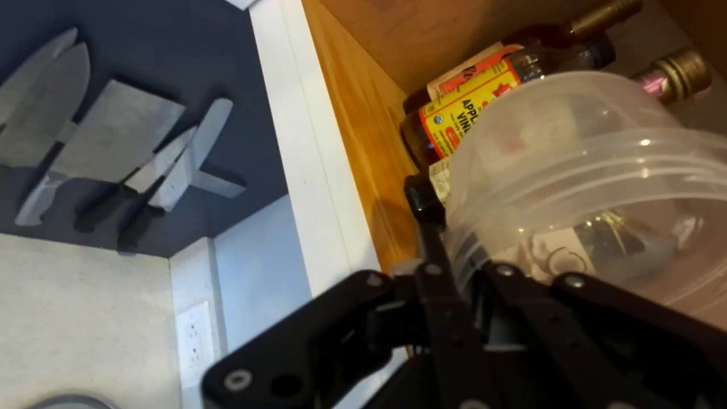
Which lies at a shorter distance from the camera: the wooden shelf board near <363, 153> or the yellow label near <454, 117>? The wooden shelf board, I think.
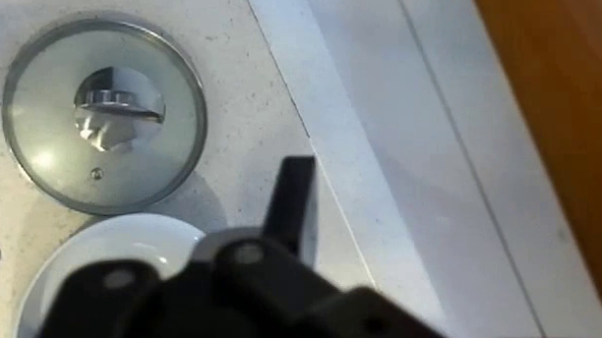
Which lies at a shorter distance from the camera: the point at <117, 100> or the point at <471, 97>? The point at <471, 97>, I think.
